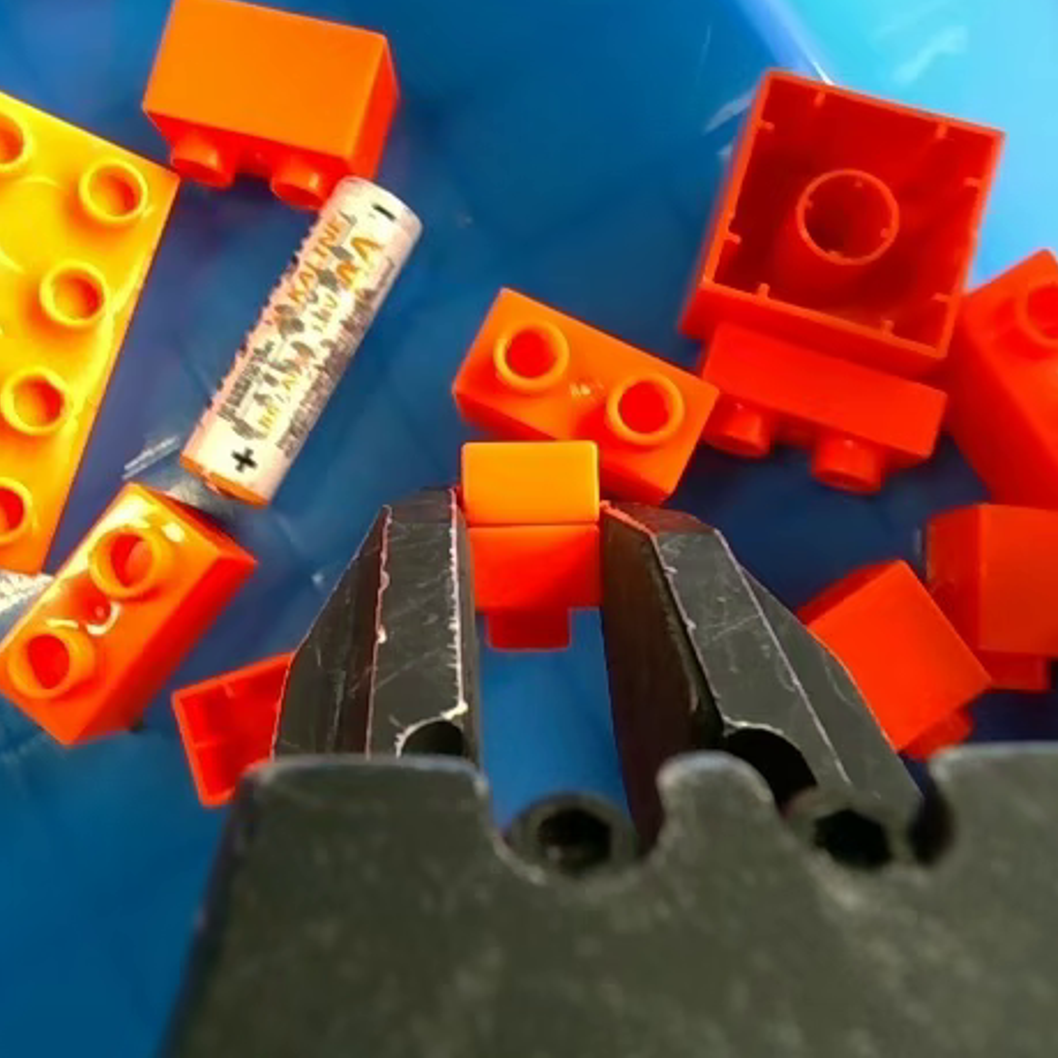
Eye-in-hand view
Determine the distance from the small orange brick to the battery. (in m)
0.04 meters

Find which of the small orange brick and the blue bin lies farther from the camera.
The blue bin

